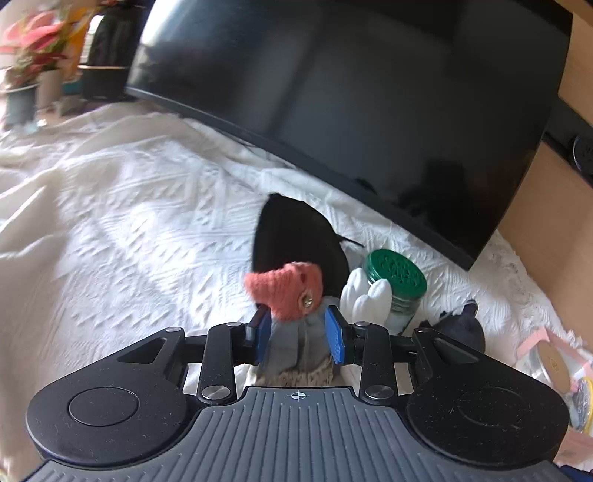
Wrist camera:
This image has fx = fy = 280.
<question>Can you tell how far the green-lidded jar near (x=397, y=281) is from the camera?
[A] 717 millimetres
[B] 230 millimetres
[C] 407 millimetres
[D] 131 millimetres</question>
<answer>[B]</answer>
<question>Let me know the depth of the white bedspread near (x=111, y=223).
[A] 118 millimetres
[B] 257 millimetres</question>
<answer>[B]</answer>
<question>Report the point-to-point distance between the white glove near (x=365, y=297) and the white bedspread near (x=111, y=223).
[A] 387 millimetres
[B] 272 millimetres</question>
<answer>[B]</answer>
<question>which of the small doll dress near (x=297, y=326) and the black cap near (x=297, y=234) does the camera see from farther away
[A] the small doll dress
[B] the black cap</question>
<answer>[B]</answer>
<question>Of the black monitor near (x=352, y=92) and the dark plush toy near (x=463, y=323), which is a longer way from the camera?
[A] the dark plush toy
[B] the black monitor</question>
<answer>[B]</answer>
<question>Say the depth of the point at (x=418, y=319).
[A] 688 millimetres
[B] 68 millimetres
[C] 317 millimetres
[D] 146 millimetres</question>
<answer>[C]</answer>
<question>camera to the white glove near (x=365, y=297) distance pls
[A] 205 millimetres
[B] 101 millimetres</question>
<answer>[A]</answer>
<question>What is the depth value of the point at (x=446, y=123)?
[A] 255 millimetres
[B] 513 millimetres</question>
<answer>[A]</answer>
